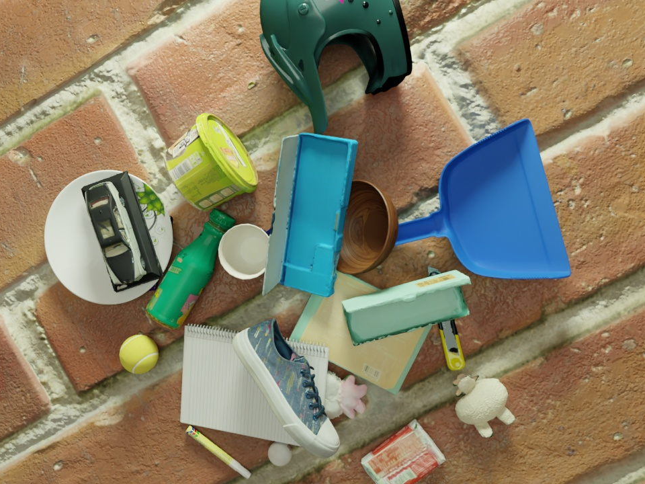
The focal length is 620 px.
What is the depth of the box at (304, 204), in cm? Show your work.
Edge pixels: (321, 135), (297, 289)
Physical size parallel to the image plane ≈ 23.3 cm
Size in pixels = √((321 - 297)² + (289 - 135)²) = 156 px
Distance from the camera = focal length × physical size / size in pixels = 620 × 23.3 / 156 = 92.6 cm
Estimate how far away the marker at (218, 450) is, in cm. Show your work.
Edge pixels: (187, 427), (249, 477)
Physical size parallel to the image plane ≈ 13.7 cm
Size in pixels = √((249 - 187)² + (477 - 427)²) = 80 px
Distance from the camera = focal length × physical size / size in pixels = 620 × 13.7 / 80 = 106.2 cm
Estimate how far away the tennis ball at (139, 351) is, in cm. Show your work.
Edge pixels: (118, 353), (159, 353)
Physical size parallel to the image plane ≈ 6.8 cm
Size in pixels = 159 - 118 = 41 px
Distance from the camera = focal length × physical size / size in pixels = 620 × 6.8 / 41 = 102.8 cm
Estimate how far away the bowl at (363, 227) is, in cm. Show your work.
Edge pixels: (369, 182), (354, 274)
Physical size parallel to the image plane ≈ 14.8 cm
Size in pixels = √((369 - 354)² + (274 - 182)²) = 93 px
Distance from the camera = focal length × physical size / size in pixels = 620 × 14.8 / 93 = 98.7 cm
